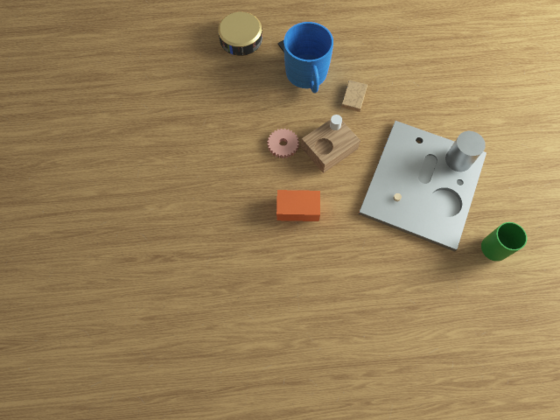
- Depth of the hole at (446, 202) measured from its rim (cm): 1.0cm
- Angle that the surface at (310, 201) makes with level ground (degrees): 0°
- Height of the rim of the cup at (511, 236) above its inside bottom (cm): 5.5cm
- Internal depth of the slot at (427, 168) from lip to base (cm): 0.4cm
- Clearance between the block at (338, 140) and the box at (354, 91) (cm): 3.9cm
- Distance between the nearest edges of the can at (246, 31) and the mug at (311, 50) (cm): 6.5cm
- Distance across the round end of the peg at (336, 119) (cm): 1.9cm
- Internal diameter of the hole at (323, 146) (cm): 3.2cm
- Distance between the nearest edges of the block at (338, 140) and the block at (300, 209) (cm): 4.8cm
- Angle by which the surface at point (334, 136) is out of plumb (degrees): 89°
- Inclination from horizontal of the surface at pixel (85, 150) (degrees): 0°
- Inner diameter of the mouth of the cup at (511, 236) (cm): 4.3cm
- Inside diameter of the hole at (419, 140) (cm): 1.3cm
